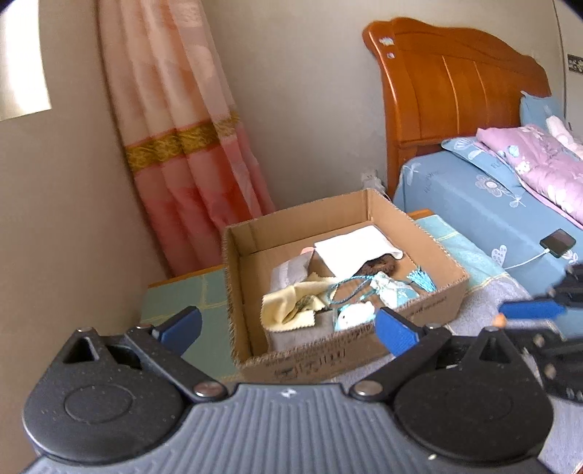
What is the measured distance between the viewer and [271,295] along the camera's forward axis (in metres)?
0.277

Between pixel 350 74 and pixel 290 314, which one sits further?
pixel 350 74

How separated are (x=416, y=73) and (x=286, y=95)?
1.802 ft

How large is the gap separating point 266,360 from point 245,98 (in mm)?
953

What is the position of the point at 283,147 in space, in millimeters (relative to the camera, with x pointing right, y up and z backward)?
(-21, 388, -1039)

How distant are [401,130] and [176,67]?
83.1 cm

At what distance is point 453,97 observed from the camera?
0.915 metres

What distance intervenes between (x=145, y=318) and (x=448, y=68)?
4.620 ft

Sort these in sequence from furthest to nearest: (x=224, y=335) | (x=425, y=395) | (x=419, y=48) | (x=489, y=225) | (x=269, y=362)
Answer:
1. (x=419, y=48)
2. (x=489, y=225)
3. (x=224, y=335)
4. (x=269, y=362)
5. (x=425, y=395)

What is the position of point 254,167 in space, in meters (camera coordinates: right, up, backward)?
(-0.105, 0.236, -0.803)

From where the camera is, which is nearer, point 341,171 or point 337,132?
point 337,132

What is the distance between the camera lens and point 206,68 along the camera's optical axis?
1.749 feet

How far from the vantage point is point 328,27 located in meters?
0.809

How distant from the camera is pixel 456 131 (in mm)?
984

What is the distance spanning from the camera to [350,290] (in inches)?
13.16

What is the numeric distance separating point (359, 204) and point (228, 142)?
0.373 metres

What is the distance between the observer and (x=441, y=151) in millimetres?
1012

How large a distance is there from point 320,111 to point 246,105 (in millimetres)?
299

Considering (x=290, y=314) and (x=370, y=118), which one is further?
(x=370, y=118)

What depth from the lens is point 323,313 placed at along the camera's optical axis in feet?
0.992

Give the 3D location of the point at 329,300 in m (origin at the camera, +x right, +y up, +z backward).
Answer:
(0.049, -0.067, -0.324)

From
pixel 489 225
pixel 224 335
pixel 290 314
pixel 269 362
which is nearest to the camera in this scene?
pixel 269 362

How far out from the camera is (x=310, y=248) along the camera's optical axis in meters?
0.427
